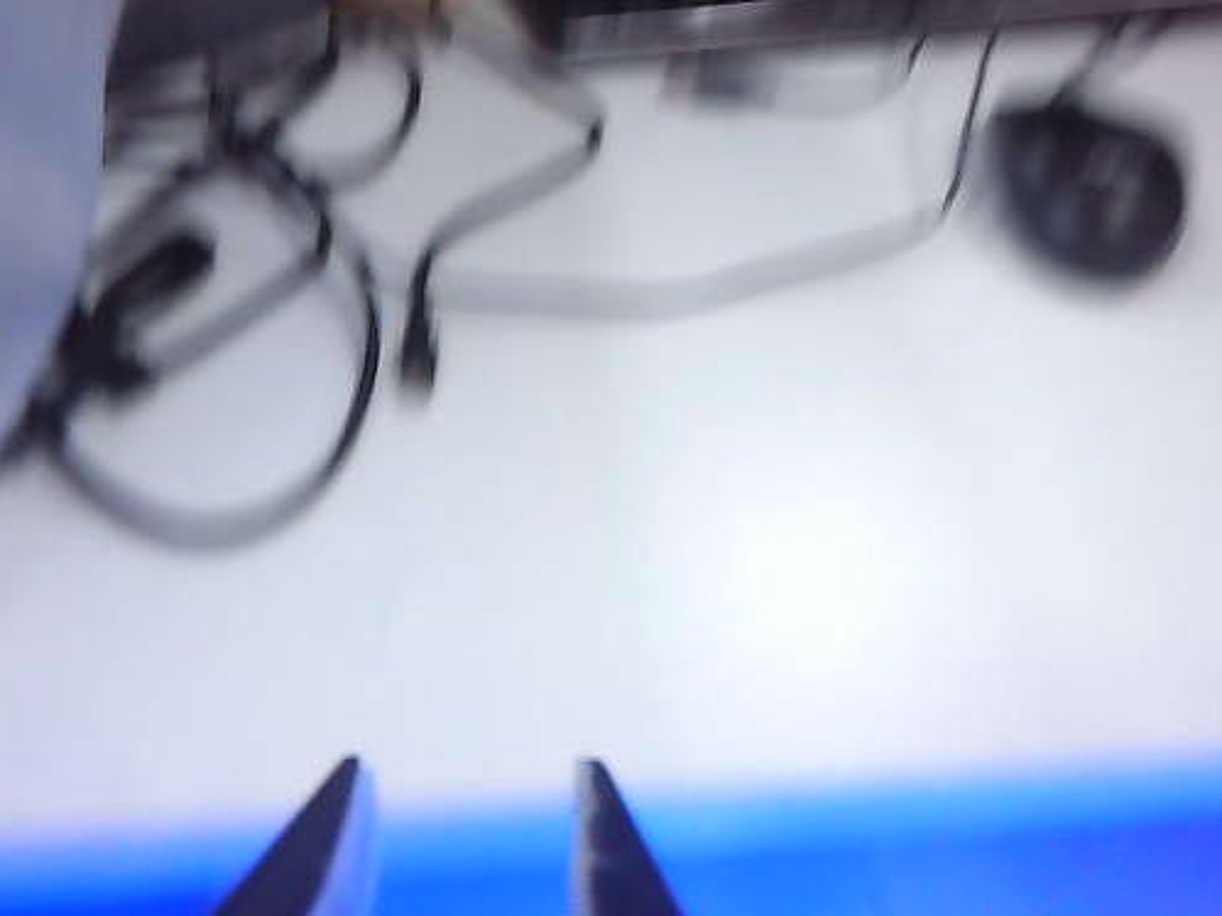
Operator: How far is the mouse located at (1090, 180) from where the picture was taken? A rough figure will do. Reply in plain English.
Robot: Around 37 cm.
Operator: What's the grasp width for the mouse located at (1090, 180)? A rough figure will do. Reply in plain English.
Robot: Best guess: 6 cm.
